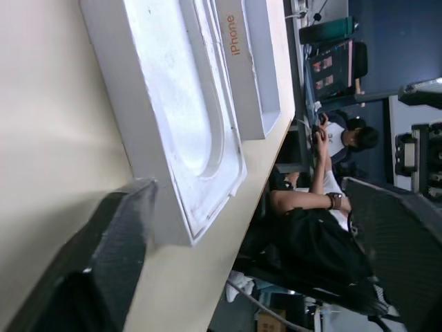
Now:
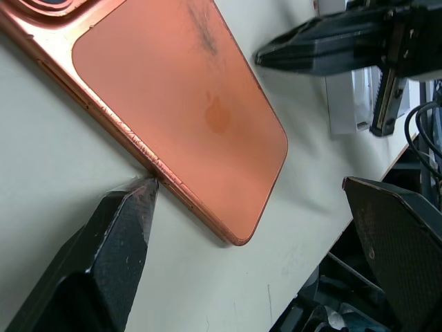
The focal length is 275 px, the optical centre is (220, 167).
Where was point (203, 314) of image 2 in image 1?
out of view
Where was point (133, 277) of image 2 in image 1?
on the gripper
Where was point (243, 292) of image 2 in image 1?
out of view
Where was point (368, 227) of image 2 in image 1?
on the gripper
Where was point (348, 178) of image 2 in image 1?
on the gripper
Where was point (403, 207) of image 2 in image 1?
on the gripper
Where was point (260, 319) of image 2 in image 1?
out of view
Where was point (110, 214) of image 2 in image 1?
on the gripper
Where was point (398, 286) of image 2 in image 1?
on the gripper
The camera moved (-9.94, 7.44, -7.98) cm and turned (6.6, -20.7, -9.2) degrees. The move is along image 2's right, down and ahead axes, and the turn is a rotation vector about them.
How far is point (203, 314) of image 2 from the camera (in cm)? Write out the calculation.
Same point in image 1: out of view, so can't triangulate
Estimated depth ~ 11.9 cm
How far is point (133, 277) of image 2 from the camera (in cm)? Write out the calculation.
Same point in image 1: it moves with the camera, so can't triangulate
Estimated depth ~ 7.4 cm
